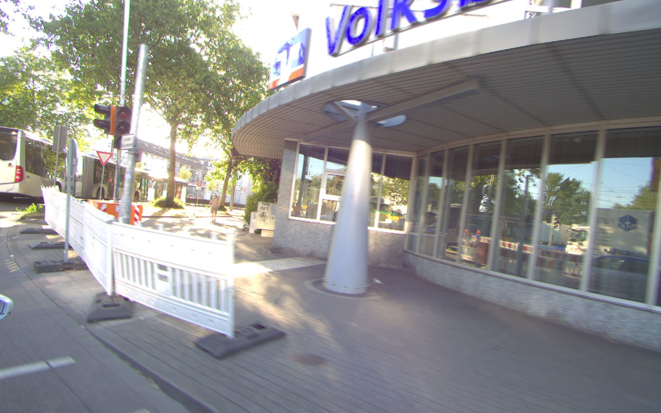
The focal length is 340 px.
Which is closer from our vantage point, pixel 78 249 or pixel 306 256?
pixel 78 249

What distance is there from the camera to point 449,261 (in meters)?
7.12

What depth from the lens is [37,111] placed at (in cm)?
4096

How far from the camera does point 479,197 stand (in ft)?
23.0

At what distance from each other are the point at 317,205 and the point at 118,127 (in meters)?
4.84

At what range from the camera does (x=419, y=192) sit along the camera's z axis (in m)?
9.10

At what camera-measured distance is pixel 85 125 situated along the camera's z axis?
146 ft

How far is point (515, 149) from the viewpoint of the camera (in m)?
6.37

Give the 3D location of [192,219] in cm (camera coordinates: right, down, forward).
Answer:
(-791, 22, 1934)

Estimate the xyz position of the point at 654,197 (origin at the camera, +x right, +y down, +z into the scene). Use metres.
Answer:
(4.58, -0.25, 4.82)

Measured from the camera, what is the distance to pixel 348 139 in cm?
839

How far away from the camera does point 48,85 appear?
42.8m

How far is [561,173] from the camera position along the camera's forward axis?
5.73 metres

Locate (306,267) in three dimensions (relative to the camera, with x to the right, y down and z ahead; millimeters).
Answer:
(-586, 1154, 7794)

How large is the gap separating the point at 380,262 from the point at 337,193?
6.94 ft

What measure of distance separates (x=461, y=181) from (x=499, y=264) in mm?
2012

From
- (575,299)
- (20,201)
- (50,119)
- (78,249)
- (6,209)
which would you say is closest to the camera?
(575,299)

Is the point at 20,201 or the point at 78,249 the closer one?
the point at 78,249

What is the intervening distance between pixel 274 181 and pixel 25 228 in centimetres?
808

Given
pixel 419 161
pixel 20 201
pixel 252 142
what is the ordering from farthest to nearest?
1. pixel 20 201
2. pixel 252 142
3. pixel 419 161

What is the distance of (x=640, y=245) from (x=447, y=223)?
338 centimetres

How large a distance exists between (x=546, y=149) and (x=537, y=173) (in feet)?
1.39
